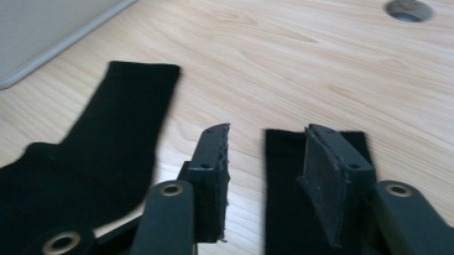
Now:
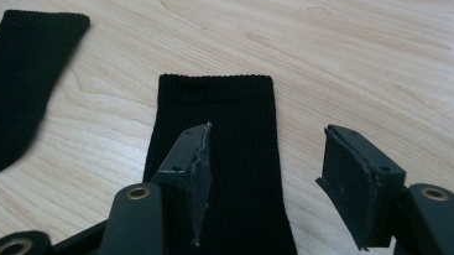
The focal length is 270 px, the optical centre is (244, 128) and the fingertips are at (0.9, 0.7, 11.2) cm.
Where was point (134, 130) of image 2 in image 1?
[241, 180]
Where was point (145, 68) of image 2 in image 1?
[240, 118]
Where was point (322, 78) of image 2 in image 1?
[410, 133]
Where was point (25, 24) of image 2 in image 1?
[127, 74]
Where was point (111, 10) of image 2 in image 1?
[198, 59]
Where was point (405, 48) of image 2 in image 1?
out of view
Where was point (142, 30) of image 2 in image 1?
[230, 80]
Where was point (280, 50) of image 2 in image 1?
[363, 103]
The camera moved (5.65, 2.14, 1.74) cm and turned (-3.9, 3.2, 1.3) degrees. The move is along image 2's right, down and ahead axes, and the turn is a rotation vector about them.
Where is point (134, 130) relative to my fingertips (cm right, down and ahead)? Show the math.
Same point in image 1: (241, 180)
Lens distortion: small
Without the rotation = (241, 180) rotated by (3.9, -3.2, -1.3) degrees = (227, 161)
Parallax in x = 227 - 134 = 93 px
Pixels from centre = 227 - 244 = -17 px
Depth = (focal length * move right - pixels from centre * move ahead) / parallax = (270 * 5.65 - (-17) * 1.74) / 93 = (1525.5 - (-29.58)) / 93 = 1555.08 / 93 = 16.7 cm
Right of the camera = (x - centre x) * depth / focal length = (134 - 244) * 16.7 / 270 = -6.8 cm
Down from the camera = (y - centre y) * depth / focal length = (130 - 128) * 16.7 / 270 = 0.1 cm
Offset = (right, down, depth) - fingertips = (-6.8, 0.1, 16.7) - (0.9, 0.7, 11.2) = (-7.7, -0.6, 5.5) cm
Is that point where the fingertips would close? no
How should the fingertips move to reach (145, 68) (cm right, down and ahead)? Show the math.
Same point in image 1: (240, 118)
Lens distortion: small
Without the rotation = (240, 118) rotated by (3.9, -3.2, -1.3) degrees = (224, 100)
Parallax in x = 224 - 145 = 79 px
Pixels from centre = 224 - 244 = -20 px
Depth = (focal length * move right - pixels from centre * move ahead) / parallax = (270 * 5.65 - (-20) * 1.74) / 79 = (1525.5 - (-34.8)) / 79 = 1560.3 / 79 = 19.8 cm
Right of the camera = (x - centre x) * depth / focal length = (145 - 244) * 19.8 / 270 = -7.3 cm
Down from the camera = (y - centre y) * depth / focal length = (68 - 128) * 19.8 / 270 = -4.4 cm
Offset = (right, down, depth) - fingertips = (-7.3, -4.4, 19.8) - (0.9, 0.7, 11.2) = (-8.2, -5.1, 8.6) cm
Is that point where the fingertips would close? no
